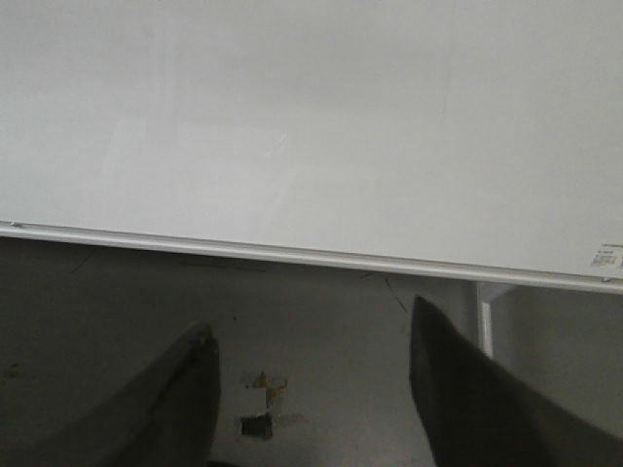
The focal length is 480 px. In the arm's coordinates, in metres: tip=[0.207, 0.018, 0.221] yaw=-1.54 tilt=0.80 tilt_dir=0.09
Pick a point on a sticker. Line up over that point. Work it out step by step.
Sticker: at (605, 259)
Going straight down, the gripper lands at: (346, 432)
Gap right in the picture ≈ 0.220 m
Gap up in the picture ≈ 0.109 m
Picture right, in the arm's axes = (cos(yaw), sin(yaw)) = (cos(-1.54), sin(-1.54)) = (0.031, -1.000)
Picture up, in the arm's axes = (-sin(yaw), cos(yaw)) = (1.000, 0.031)
Move = gap right · picture right + gap up · picture up = 0.220 · (0.031, -1.000) + 0.109 · (1.000, 0.031) = (0.116, -0.217) m
Target = tip + move = (0.207, 0.018) + (0.116, -0.217) = (0.323, -0.199) m
Length of the move = √(0.116² + (-0.217)²) = 0.246 m
Already lined up (within 0.02 m)? 0.246 ≥ 0.02, so no
